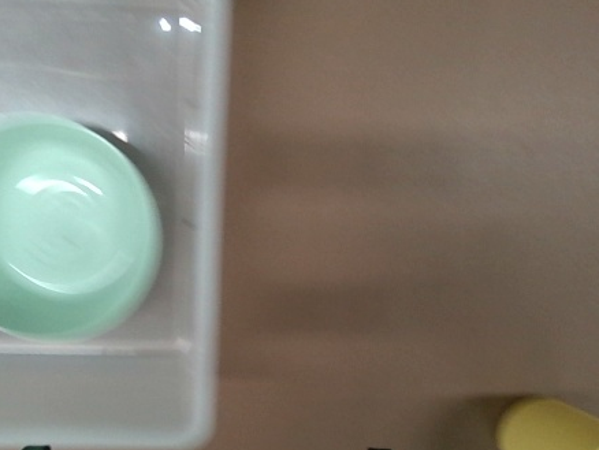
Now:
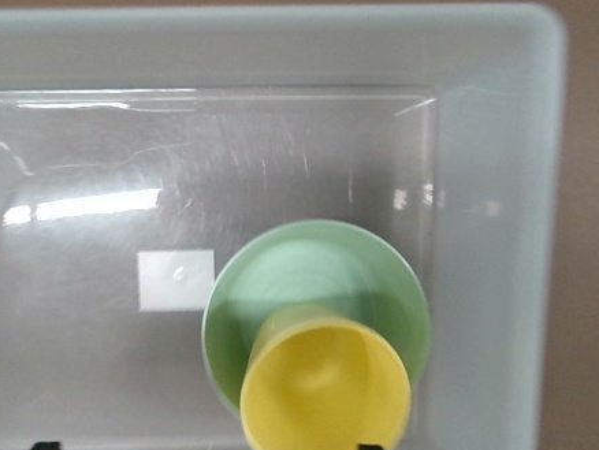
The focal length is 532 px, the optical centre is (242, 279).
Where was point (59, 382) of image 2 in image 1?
out of view
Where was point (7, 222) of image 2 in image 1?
out of view
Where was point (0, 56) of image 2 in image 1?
out of view
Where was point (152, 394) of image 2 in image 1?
out of view
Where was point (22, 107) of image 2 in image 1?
out of view
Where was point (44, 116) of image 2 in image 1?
out of view
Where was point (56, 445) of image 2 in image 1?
on the gripper
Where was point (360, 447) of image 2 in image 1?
on the gripper
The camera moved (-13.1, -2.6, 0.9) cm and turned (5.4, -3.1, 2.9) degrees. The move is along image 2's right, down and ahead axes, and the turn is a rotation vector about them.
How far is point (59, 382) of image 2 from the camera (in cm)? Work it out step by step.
Match in image 1: out of view, so can't triangulate
Estimated depth ≈ 32.4 cm
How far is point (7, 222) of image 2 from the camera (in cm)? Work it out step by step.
Match in image 1: out of view, so can't triangulate
Estimated depth ≈ 30.9 cm
